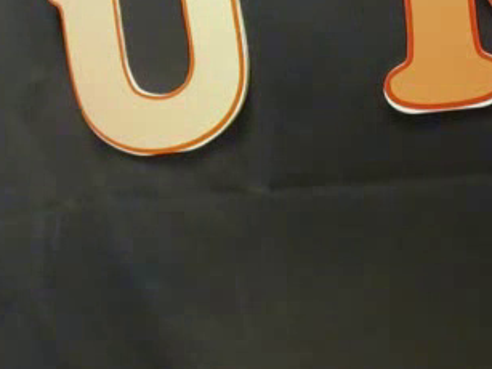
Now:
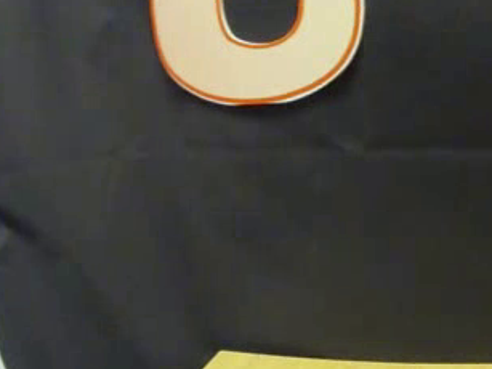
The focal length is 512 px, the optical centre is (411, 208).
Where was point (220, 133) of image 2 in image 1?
[141, 183]
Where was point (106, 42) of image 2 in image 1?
[32, 102]
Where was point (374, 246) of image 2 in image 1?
[291, 283]
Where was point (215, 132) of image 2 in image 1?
[137, 182]
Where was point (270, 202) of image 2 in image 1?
[189, 246]
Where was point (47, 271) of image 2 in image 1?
[11, 319]
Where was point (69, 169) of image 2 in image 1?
[16, 222]
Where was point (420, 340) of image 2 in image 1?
out of view
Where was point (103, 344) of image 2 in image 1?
out of view
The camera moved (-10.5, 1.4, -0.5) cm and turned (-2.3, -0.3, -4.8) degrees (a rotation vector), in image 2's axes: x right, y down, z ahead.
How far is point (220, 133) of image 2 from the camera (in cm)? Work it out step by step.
Match in image 1: (141, 183)
Lens distortion: too large to triangulate
Estimated depth: about 58.0 cm
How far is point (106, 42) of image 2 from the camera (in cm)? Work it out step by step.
Match in image 1: (32, 102)
Lens distortion: too large to triangulate
Estimated depth: about 55.4 cm
